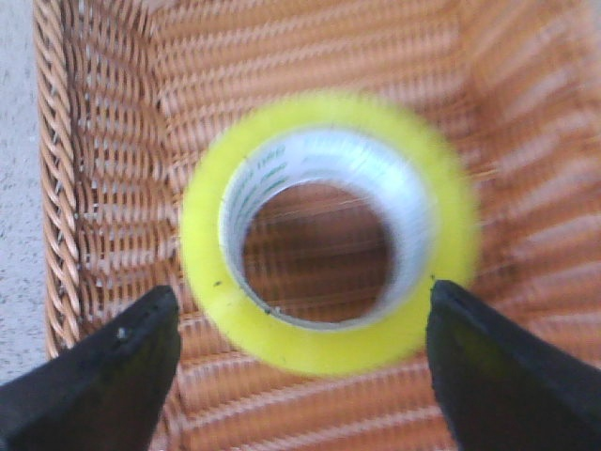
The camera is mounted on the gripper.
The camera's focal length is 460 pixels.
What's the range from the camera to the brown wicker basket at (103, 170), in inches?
8.8in.

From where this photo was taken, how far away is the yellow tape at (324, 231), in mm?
248mm.

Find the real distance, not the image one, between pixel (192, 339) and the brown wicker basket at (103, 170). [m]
0.096m.

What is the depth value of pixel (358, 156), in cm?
20.4cm.

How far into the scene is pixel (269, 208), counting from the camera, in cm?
25.4cm.

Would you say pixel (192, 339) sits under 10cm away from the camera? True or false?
False.

